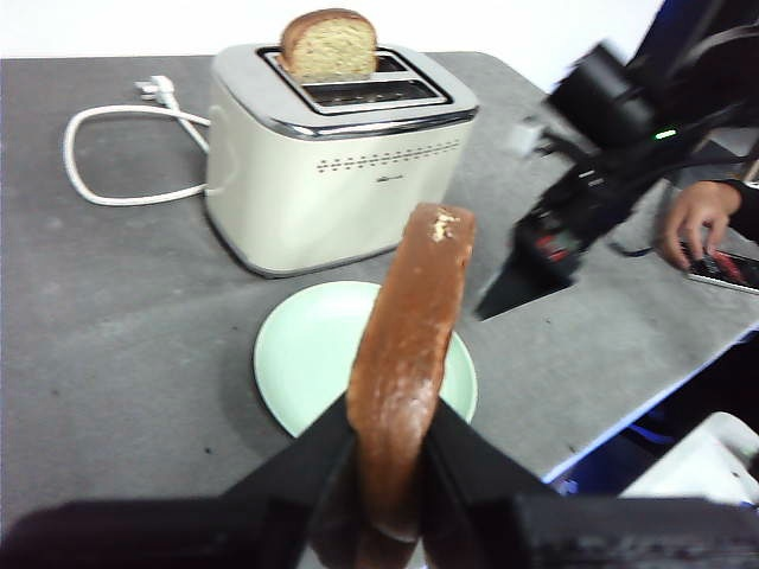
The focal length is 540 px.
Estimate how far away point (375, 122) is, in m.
0.456
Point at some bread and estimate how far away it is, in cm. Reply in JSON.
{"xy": [325, 42], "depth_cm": 49.4}
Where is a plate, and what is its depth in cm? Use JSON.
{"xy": [310, 337], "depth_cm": 50.0}
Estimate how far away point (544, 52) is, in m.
1.393
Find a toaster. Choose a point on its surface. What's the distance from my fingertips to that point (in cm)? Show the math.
Where the fingertips would meet: pixel (388, 393), depth ≈ 13.3 cm
Toaster: pixel (323, 165), depth ≈ 45.0 cm
Forward = object depth - fingertip depth = 45.0 - 13.3 = 31.7 cm
Right of the fingertips ≈ -5.5 cm
Down from the fingertips ≈ -12.7 cm
Distance = √(forward² + right² + down²) = √(31.7² + (-5.5)² + (-12.7)²) = 34.6 cm
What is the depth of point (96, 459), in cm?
38.3
